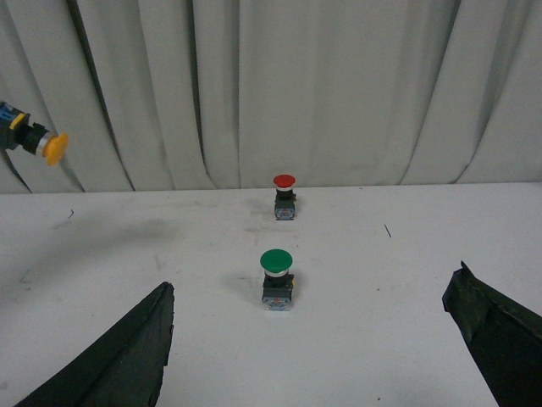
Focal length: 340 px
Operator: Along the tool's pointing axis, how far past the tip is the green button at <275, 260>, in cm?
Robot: Roughly 23.5 centimetres.
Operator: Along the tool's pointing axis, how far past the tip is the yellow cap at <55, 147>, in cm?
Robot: Roughly 25.4 centimetres.
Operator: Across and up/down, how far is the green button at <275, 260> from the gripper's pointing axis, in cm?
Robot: Left: 0.4 centimetres; down: 18.2 centimetres.
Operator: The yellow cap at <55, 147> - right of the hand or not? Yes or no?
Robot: No.
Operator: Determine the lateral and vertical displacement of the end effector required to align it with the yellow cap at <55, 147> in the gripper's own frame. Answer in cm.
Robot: Left: 23.3 centimetres; down: 5.0 centimetres.
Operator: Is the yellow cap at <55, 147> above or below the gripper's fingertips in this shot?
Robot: Above.
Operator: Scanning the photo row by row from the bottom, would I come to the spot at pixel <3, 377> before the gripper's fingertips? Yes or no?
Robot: Yes.
